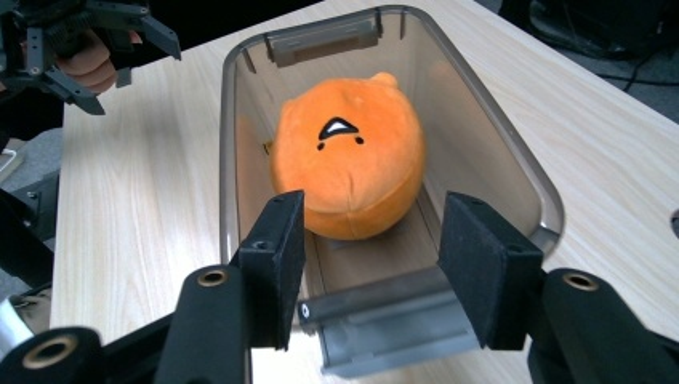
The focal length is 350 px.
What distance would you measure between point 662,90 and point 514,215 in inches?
62.85

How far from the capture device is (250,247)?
0.073 m

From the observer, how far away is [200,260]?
316 millimetres

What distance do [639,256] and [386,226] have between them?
20.3 centimetres

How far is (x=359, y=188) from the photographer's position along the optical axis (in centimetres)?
22.5

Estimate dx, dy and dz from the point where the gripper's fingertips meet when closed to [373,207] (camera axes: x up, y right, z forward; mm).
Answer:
(-4, 14, 118)

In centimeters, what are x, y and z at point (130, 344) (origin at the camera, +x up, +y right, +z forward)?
(-2.8, -3.8, 6.2)

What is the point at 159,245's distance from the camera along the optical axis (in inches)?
13.07

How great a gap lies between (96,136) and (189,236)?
0.227 metres

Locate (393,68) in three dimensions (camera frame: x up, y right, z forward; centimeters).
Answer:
(11.2, 4.9, 31.5)

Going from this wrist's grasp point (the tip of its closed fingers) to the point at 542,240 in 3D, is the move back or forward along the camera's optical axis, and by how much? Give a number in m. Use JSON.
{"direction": "forward", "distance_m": 0.041}

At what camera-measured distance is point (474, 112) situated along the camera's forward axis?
217 millimetres

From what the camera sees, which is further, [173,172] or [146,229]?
[173,172]

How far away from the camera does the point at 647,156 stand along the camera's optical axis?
32.2 cm

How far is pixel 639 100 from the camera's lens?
4.148 feet

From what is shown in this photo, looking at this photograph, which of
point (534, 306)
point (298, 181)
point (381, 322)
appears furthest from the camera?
point (298, 181)

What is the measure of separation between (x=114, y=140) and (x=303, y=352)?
36.0 cm

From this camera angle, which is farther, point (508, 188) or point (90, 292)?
point (90, 292)

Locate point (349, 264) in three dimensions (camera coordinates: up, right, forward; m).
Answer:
(-0.062, 0.009, 0.296)

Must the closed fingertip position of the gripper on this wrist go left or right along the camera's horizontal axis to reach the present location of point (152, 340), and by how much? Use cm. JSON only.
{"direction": "left", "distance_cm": 4.4}

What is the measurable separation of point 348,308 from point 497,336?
7.9 cm

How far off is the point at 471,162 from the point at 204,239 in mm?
246

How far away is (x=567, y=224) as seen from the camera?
29.2 centimetres

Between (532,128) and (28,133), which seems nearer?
(532,128)

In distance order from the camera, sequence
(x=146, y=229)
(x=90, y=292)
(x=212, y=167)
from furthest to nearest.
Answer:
(x=212, y=167) → (x=146, y=229) → (x=90, y=292)

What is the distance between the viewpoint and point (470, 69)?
0.751ft

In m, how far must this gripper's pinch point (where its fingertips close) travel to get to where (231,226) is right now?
0.091
